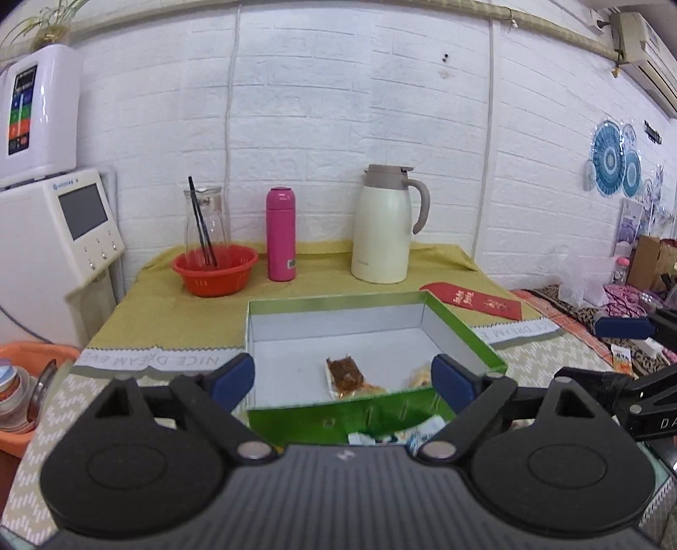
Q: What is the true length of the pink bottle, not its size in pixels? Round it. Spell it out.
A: eight inches
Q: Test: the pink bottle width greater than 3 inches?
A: no
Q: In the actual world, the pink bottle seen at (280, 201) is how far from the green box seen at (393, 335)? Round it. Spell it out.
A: fourteen inches
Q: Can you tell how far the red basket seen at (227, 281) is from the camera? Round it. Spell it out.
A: twenty-three inches
